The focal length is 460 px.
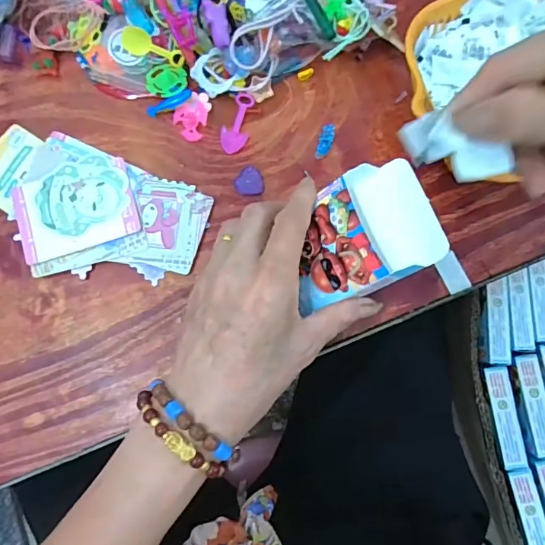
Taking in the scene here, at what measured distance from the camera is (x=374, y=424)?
48.9 centimetres

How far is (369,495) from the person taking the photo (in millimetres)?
473

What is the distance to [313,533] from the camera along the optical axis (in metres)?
0.463

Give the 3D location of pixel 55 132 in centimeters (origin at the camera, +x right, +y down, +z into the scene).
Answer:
(-17.4, -11.2, 36.8)

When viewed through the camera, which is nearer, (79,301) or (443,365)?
(79,301)

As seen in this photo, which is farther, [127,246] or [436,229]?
[127,246]

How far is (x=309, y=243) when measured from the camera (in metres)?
0.284

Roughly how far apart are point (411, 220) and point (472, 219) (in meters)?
0.112

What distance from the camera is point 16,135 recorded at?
0.366 m

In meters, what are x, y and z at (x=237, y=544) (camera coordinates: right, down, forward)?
(-0.025, 0.193, 0.327)

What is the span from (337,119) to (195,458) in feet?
0.887

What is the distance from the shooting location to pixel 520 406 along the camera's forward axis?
1.392 ft

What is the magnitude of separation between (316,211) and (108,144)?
191 millimetres

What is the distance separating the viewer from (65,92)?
0.375 meters

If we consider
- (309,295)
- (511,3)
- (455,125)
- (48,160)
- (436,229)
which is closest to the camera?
(455,125)

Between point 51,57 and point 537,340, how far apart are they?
0.493m

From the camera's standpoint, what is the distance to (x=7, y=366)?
0.340m

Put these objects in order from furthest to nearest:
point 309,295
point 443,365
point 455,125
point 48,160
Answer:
point 443,365 → point 48,160 → point 309,295 → point 455,125

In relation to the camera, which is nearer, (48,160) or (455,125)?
(455,125)

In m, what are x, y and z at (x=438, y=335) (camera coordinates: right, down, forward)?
(0.176, 0.067, 0.489)

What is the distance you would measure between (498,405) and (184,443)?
32.1 centimetres

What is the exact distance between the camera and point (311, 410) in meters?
0.494

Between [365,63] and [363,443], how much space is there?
0.369 m
